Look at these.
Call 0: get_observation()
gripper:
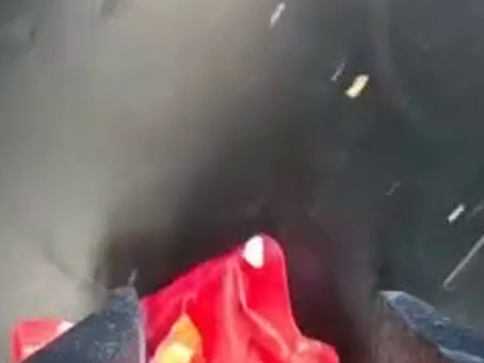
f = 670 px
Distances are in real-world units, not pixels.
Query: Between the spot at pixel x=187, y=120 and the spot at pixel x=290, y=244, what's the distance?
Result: About 2.9cm
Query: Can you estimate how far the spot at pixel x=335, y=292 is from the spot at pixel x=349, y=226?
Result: About 1.3cm
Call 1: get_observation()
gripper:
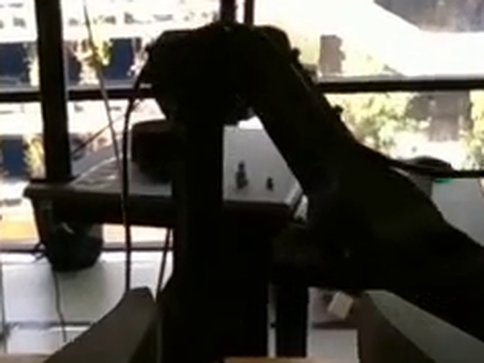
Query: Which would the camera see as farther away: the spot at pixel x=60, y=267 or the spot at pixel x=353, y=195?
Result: The spot at pixel x=60, y=267
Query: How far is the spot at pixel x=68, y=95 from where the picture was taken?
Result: About 113.1cm
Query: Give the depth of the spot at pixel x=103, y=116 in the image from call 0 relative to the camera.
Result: About 12.0cm
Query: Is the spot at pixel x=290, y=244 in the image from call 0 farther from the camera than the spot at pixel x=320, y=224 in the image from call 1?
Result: Nope
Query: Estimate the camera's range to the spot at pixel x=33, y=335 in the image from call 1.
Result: About 254.2cm
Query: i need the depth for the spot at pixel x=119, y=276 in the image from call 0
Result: About 12.9cm
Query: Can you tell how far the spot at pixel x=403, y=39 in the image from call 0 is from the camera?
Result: About 10.9cm
